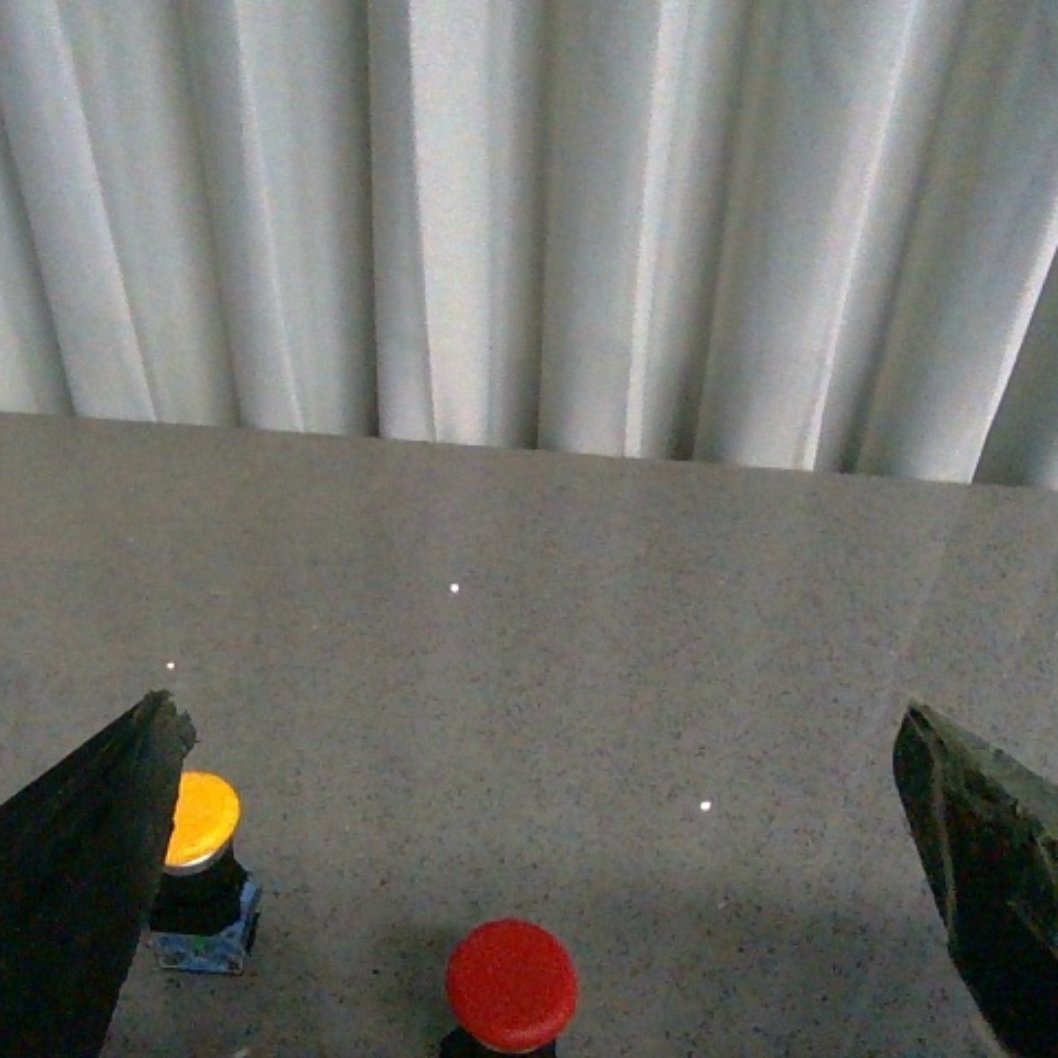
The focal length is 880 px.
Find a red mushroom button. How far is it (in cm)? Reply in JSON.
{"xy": [512, 979], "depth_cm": 25.9}
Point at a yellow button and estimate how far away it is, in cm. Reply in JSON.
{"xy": [203, 823], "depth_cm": 30.2}
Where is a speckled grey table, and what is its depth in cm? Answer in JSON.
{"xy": [629, 640], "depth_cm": 50.9}
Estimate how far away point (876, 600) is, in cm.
54.0
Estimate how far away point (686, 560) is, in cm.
58.2
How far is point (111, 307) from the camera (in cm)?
71.6
